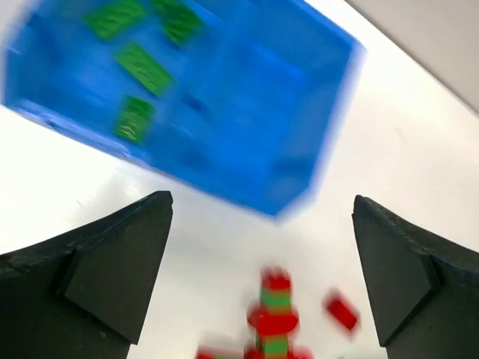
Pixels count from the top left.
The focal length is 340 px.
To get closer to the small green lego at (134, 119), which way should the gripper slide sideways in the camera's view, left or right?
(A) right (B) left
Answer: B
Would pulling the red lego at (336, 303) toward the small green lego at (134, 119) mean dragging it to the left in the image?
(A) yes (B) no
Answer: A
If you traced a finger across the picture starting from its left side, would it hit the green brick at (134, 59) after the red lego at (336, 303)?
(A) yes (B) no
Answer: B
